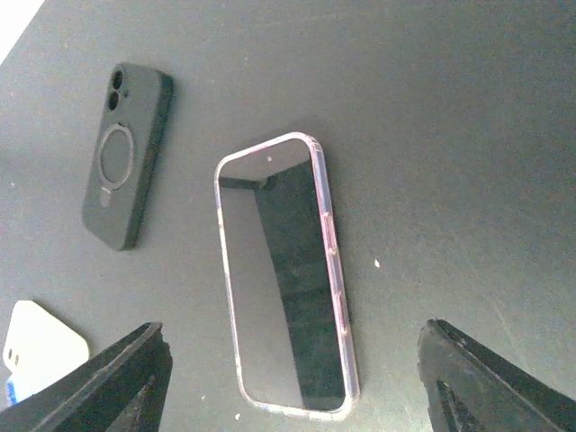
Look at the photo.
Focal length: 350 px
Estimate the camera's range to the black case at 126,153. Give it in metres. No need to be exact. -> 0.28 m
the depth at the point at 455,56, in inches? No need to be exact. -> 6 in
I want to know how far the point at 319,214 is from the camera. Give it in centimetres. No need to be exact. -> 18 cm
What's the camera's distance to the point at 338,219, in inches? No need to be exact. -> 7 in
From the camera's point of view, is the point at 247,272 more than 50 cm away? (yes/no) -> no
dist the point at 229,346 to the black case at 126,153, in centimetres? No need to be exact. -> 17 cm
